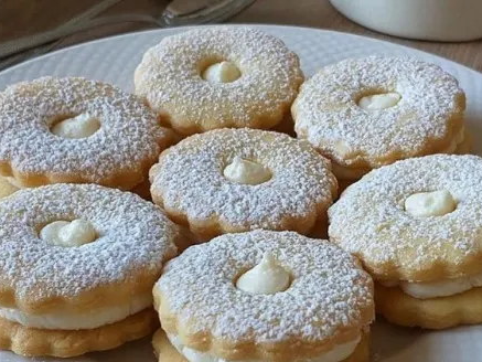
> what's the real distance the round cookie located at <261, 319> to the point at <78, 294>
Say it as you would aloud.
five centimetres
> Depth reading at the cookie center hole located at <68, 233>? Say it as you would aloud.
forty-three centimetres
> Tell which is farther away: the point at <78, 294> or the point at <256, 146>.
the point at <256, 146>
> Depth to the round cookie located at <261, 319>, please. Say it as you would aloud.
thirty-nine centimetres
> What's the camera's distance to the point at <310, 257>? Say it as you would aloud.
forty-two centimetres
> the depth at the point at <280, 352>? Say it as you would aloud.
thirty-nine centimetres
